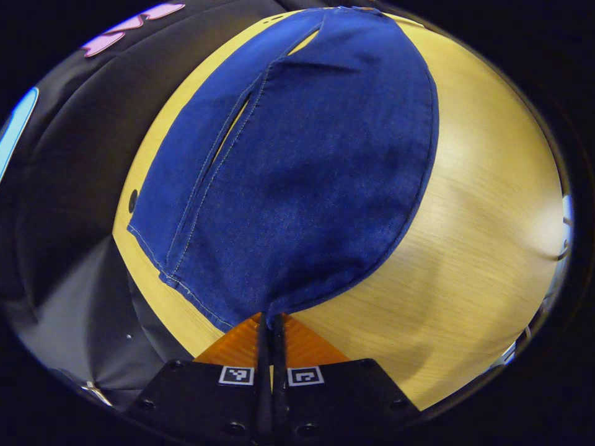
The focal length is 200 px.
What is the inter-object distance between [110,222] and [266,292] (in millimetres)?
504

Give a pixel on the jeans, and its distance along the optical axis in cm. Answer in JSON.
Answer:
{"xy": [287, 166], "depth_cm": 14.8}

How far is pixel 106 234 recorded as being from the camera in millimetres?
338

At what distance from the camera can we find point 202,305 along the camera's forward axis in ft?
0.563

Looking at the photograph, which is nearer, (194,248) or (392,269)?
(392,269)

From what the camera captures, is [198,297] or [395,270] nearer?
[395,270]

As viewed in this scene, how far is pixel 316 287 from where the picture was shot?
5.12 inches

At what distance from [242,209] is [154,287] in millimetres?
215

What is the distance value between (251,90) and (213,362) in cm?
27.3

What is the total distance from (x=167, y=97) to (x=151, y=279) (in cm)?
48.0

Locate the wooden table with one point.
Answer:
(472, 248)

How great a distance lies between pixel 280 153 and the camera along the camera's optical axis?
15.1 cm

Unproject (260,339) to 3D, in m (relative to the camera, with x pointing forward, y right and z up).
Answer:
(0.094, -0.019, -0.075)

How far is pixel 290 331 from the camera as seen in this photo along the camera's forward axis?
4.13 inches

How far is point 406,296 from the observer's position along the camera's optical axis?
0.106m

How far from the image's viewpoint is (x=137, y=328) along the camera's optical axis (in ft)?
1.062

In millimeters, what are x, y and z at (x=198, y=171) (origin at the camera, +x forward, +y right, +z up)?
(196, -110, 67)

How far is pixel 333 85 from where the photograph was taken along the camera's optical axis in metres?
0.136
